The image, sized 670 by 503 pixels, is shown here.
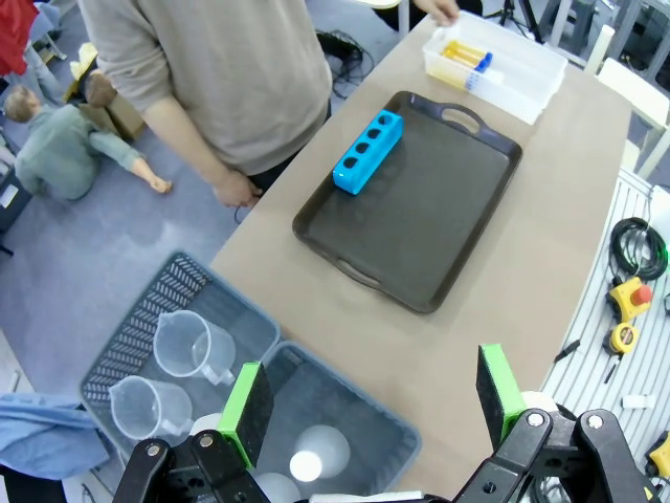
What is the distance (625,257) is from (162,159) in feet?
7.141

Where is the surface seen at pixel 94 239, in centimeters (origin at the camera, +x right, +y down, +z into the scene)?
(-137.0, -10.2, 184.3)

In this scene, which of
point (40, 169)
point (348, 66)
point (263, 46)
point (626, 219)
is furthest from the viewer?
point (348, 66)

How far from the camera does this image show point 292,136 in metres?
0.795

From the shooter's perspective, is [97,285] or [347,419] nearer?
[347,419]

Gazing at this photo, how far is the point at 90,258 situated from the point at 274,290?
5.631ft

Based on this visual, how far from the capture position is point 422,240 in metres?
0.641

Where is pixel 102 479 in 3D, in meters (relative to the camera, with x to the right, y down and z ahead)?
(-1.127, 1.059, 1.345)

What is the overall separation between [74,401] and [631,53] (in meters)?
3.562

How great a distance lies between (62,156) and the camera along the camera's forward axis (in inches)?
64.60

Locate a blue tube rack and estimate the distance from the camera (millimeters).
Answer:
(369, 153), 648 millimeters

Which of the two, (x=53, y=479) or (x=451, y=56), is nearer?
(x=451, y=56)

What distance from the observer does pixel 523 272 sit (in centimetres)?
60.3

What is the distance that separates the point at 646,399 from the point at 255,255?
0.853 metres

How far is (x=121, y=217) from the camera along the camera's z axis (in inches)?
73.62

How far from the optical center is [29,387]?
155.4 centimetres

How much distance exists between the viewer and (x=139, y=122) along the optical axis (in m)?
2.040

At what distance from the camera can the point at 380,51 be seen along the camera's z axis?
6.766 feet
